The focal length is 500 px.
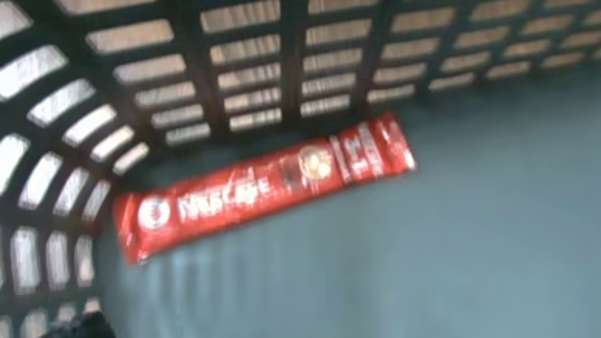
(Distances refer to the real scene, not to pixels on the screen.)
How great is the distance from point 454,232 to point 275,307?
10.6 cm

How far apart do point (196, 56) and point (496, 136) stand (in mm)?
180

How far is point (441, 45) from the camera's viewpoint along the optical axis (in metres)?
0.231

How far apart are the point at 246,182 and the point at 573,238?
0.625 ft

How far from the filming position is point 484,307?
26.6cm

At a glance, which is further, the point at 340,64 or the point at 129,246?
the point at 129,246

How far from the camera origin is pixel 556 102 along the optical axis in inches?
11.45

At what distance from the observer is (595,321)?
0.266m

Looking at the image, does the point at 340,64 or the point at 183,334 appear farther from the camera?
the point at 183,334

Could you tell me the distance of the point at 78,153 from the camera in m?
0.232

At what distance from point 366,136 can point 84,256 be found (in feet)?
0.494

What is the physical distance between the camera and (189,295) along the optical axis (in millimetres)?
265

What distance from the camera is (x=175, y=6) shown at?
6.54 inches

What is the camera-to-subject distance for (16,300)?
0.194m

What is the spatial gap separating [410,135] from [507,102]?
6.6cm

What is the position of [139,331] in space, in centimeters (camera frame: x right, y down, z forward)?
(-7.7, 7.9, 26.0)

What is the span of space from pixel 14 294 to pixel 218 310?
9.6 cm

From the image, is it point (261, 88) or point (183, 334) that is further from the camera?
point (183, 334)

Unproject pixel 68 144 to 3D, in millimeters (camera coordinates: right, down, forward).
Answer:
(-95, -10, 223)

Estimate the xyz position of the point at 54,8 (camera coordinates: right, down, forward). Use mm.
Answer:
(-70, -47, 155)

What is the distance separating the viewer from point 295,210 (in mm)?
274

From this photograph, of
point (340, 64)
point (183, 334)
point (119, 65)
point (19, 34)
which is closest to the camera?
point (19, 34)

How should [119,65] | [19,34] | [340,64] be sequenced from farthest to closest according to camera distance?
[340,64], [119,65], [19,34]
